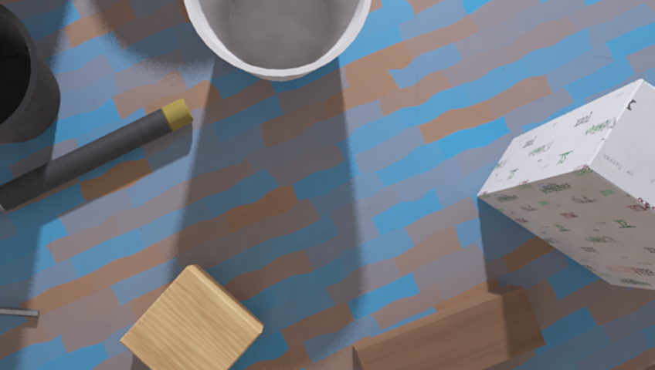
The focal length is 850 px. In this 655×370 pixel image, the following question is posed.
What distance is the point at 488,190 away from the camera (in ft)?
1.49

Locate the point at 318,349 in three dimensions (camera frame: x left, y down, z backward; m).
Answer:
(0.005, 0.090, -0.468)

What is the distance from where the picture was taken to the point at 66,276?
1.523 ft

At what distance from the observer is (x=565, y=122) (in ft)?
1.25

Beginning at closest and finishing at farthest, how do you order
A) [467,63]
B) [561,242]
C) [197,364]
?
[197,364], [561,242], [467,63]

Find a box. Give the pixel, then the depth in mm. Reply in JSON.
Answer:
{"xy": [588, 185], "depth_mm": 322}

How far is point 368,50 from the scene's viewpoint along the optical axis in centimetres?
48.1

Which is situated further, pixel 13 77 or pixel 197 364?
pixel 13 77

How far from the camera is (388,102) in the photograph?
1.574ft

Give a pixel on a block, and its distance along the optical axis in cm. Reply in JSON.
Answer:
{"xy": [458, 336], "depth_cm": 44.3}

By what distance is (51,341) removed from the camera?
46.1 centimetres

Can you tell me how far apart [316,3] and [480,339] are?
0.20 metres

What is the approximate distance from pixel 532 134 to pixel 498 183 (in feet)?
0.10

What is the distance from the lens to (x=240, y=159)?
1.553 ft

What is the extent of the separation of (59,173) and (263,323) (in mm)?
135

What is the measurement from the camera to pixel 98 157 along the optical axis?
1.498ft

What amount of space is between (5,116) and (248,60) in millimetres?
135

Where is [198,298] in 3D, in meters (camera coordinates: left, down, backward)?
(0.063, 0.056, -0.418)

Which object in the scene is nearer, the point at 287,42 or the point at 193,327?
the point at 193,327
